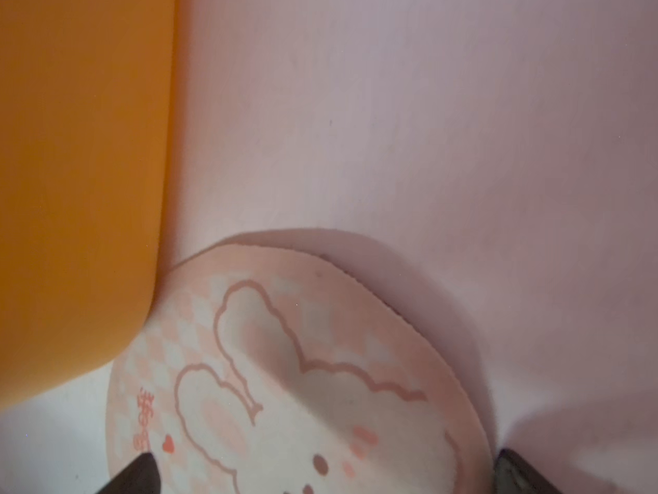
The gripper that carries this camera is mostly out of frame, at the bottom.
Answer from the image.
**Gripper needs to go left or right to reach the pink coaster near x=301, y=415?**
Left

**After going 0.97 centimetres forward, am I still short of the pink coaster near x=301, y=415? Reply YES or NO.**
YES

